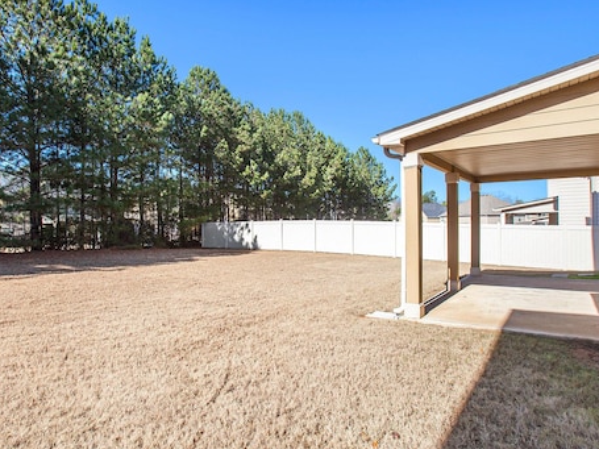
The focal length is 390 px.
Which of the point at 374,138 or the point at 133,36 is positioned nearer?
the point at 374,138

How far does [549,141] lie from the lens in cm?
490

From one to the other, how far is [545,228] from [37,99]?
1747 cm

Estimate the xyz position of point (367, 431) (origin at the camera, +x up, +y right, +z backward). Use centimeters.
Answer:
(-128, 41, -248)

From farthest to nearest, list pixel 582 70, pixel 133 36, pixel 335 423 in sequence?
1. pixel 133 36
2. pixel 582 70
3. pixel 335 423

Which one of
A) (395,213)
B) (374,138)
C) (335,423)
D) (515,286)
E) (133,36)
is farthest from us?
(395,213)

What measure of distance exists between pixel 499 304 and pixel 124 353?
5.39 m

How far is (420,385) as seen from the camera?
320cm

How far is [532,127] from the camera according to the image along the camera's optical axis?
463cm

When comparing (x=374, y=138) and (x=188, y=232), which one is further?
(x=188, y=232)

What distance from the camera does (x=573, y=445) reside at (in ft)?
7.75

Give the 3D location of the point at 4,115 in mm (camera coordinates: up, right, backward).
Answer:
(3797, -10257, -13014)

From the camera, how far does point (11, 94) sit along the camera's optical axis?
13448 mm

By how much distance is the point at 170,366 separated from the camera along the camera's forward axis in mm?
3453

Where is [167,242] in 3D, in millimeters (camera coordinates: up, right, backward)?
(-937, -6784, -19749)

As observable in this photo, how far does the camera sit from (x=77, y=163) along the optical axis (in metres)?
15.1

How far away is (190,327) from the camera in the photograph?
4.78 m

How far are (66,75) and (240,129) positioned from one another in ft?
29.0

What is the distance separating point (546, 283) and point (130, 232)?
631 inches

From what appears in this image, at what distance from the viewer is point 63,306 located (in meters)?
5.78

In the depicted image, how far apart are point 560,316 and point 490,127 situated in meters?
2.72

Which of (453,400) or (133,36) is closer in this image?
(453,400)

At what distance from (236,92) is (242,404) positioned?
2294cm
